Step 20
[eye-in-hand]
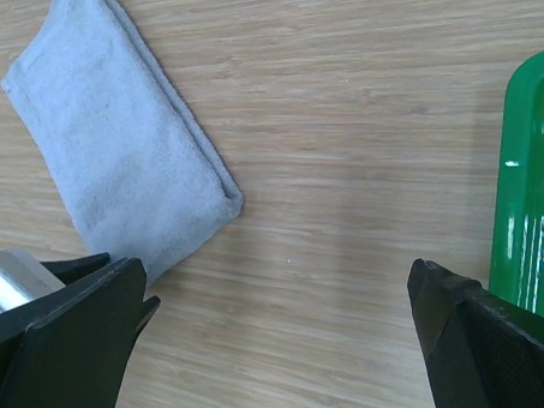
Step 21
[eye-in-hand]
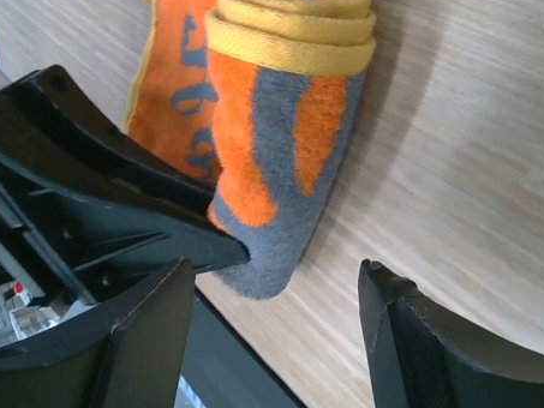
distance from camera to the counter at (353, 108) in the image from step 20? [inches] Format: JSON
{"estimate_in": 11.5}
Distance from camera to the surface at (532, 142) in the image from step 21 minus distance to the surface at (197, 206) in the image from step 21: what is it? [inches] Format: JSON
{"estimate_in": -3.3}
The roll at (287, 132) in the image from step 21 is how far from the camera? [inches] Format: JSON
{"estimate_in": 6.4}
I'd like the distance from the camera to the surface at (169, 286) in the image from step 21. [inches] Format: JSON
{"estimate_in": 4.6}
